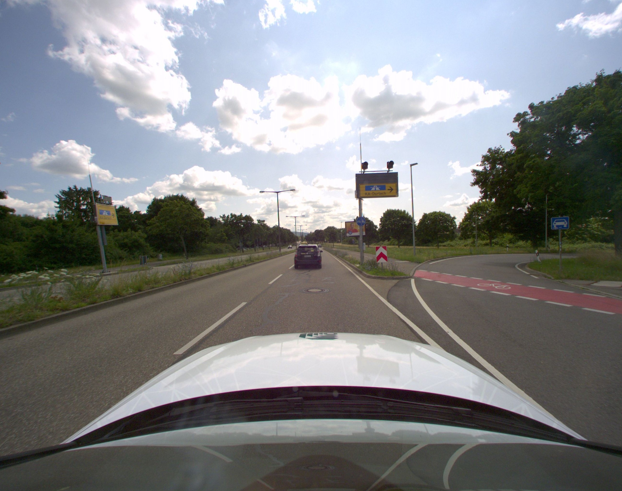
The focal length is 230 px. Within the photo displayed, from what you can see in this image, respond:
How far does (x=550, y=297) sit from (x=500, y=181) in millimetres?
15881

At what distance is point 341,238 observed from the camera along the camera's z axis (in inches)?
2954

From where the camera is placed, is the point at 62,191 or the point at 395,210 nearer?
the point at 62,191

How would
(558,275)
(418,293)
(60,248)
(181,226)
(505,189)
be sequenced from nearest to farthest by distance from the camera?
(418,293)
(558,275)
(505,189)
(60,248)
(181,226)

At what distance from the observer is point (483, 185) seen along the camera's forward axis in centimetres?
2004

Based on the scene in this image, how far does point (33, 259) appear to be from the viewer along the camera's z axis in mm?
24547

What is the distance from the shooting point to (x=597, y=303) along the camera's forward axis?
6.09m

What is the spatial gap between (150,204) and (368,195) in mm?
45916

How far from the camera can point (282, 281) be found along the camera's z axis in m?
9.78

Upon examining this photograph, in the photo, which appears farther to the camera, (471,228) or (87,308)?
(471,228)

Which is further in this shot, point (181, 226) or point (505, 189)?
point (181, 226)

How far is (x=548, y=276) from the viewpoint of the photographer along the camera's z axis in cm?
1135

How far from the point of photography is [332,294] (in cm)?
712

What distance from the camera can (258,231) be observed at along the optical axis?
7090 cm

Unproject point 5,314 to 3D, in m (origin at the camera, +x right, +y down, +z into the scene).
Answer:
(-5.86, 1.30, 4.60)

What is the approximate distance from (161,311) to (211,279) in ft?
18.3

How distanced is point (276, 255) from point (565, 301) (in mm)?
27030

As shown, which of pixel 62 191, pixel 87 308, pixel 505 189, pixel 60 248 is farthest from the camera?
pixel 62 191

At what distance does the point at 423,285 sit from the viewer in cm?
852

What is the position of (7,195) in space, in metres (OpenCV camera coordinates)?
(-23.25, -3.77, 18.31)

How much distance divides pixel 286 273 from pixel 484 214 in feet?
200

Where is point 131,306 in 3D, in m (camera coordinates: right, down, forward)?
(-4.77, 1.60, 6.31)

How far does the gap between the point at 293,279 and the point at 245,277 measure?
2.63m
